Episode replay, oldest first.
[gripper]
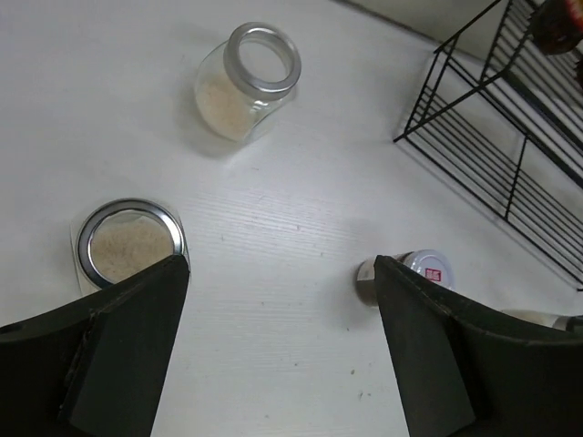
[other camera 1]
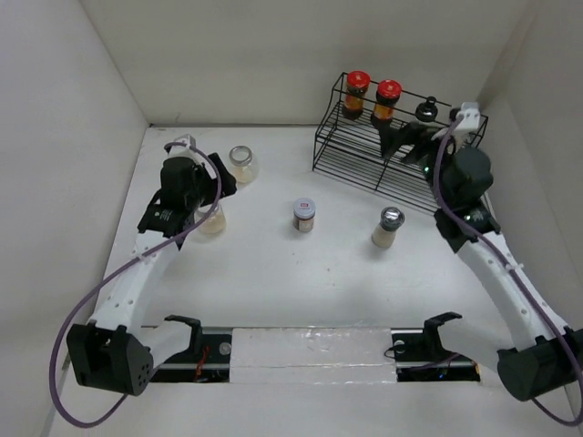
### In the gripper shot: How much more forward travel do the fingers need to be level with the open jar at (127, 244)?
106 mm

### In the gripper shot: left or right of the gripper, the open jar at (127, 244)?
left

